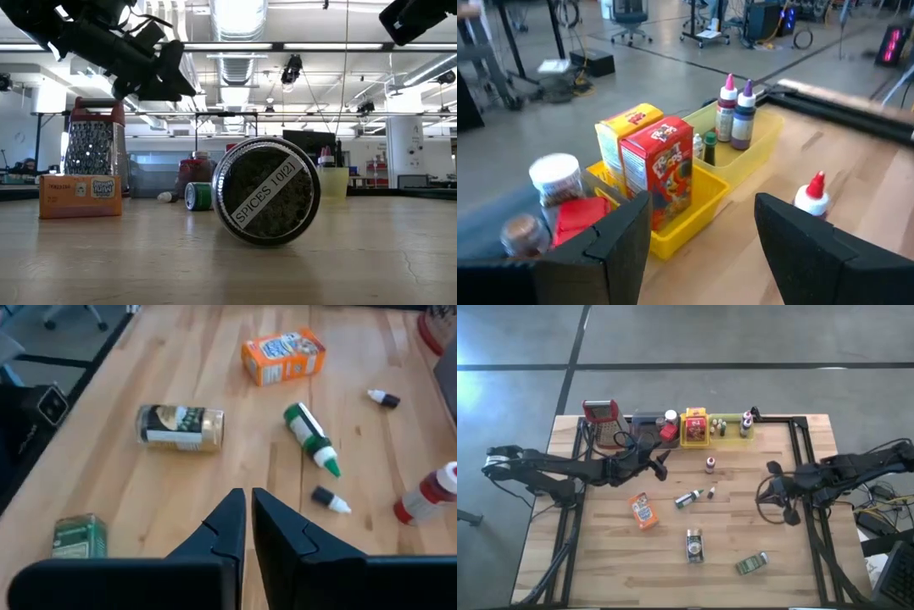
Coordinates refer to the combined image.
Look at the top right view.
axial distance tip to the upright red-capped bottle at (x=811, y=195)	0.124 meters
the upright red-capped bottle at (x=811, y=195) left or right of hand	Right
